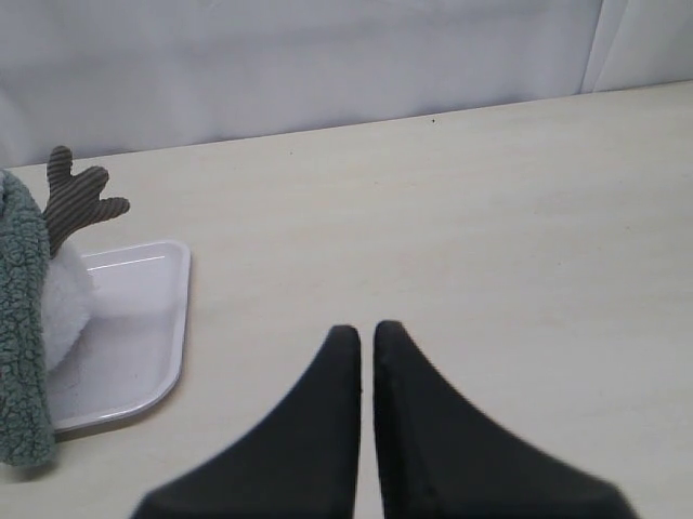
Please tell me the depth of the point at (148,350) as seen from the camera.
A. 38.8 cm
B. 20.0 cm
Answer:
A
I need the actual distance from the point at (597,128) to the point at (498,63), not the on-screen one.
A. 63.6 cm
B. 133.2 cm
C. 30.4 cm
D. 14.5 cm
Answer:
D
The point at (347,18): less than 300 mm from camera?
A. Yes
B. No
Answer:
B
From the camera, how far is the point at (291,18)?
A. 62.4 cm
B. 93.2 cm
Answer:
A
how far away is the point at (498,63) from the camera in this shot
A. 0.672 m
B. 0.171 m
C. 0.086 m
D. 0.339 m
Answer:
A
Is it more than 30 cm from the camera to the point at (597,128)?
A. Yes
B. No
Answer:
A
